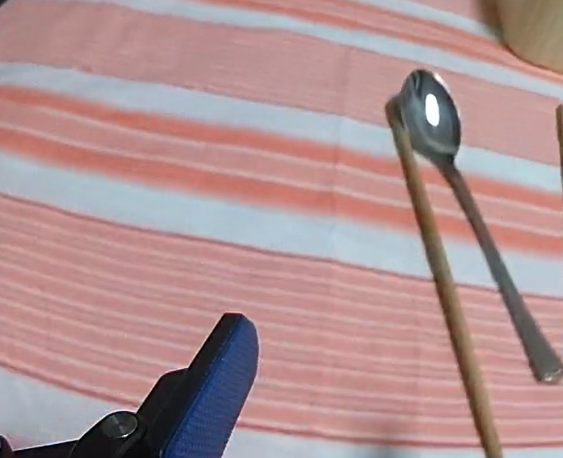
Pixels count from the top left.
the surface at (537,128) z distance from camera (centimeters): 32.2
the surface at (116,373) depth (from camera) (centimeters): 18.7
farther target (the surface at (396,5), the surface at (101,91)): surface at (396,5)
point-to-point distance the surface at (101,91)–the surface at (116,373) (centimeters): 17.5
